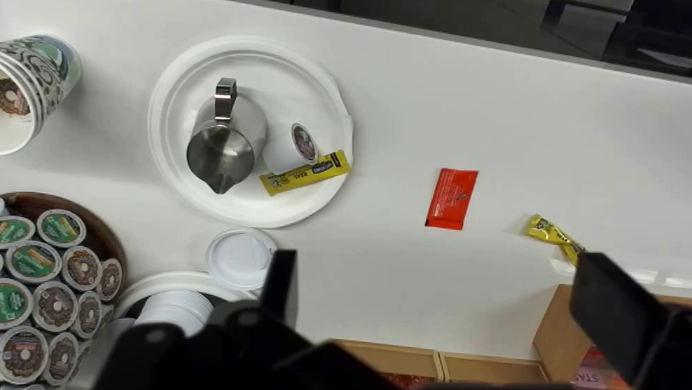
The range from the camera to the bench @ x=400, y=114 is 57.8 centimetres.
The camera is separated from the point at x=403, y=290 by 70.1 centimetres.
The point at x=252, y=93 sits 55.4 centimetres from the camera.
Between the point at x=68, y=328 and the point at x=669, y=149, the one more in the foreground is the point at x=68, y=328.
